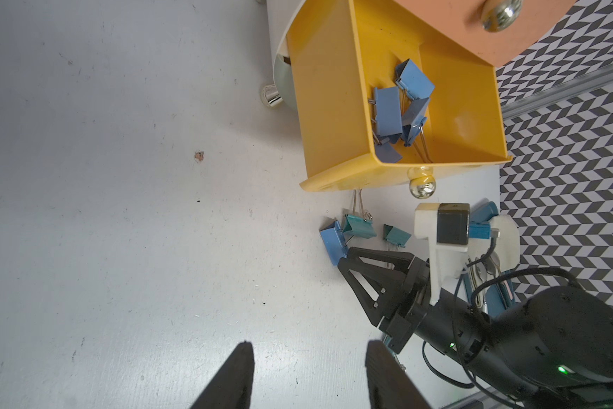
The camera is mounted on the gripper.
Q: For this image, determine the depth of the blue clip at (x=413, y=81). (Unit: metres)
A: 0.271 m
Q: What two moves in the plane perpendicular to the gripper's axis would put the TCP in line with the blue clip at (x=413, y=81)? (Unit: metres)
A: right by 0.133 m, then up by 0.092 m
